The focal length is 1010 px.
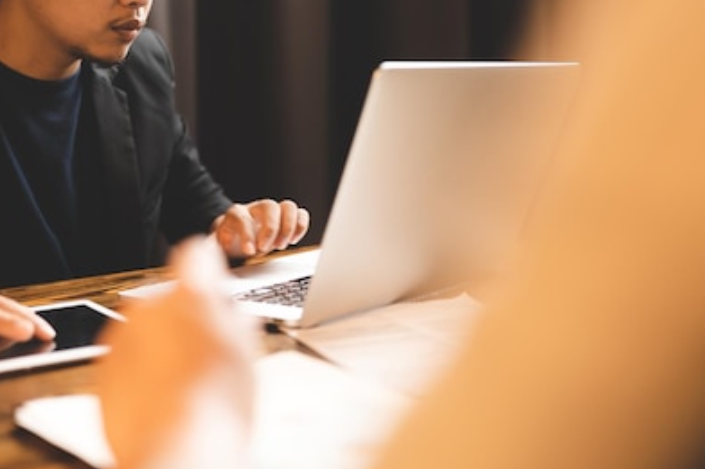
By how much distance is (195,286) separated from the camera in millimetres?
489

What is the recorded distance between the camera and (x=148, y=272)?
1371 mm

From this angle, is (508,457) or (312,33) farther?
(312,33)

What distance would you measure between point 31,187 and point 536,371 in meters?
1.58

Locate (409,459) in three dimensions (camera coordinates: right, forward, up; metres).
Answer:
(0.02, 0.32, -0.07)

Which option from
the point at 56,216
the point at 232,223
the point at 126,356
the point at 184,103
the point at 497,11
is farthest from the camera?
the point at 497,11

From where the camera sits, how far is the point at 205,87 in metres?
2.44

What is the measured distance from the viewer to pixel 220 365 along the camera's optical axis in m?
0.48

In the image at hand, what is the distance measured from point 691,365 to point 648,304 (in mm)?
21

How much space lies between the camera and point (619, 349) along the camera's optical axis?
0.29 meters

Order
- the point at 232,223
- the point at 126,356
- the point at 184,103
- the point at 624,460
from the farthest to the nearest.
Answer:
the point at 184,103
the point at 232,223
the point at 126,356
the point at 624,460

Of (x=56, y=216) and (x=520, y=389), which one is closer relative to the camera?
(x=520, y=389)

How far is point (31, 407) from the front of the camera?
80 cm

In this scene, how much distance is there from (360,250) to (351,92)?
1.68 m

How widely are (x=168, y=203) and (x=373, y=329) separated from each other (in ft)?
3.42

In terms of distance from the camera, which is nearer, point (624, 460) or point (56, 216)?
point (624, 460)

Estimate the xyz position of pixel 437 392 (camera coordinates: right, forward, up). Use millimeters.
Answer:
(26, 317, -49)

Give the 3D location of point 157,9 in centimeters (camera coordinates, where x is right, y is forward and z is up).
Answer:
(-44, 225, 50)

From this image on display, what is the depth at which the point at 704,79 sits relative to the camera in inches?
11.2

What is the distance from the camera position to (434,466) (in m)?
0.31

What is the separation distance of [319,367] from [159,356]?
449mm

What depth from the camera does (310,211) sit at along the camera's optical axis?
8.40ft

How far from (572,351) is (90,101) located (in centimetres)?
165
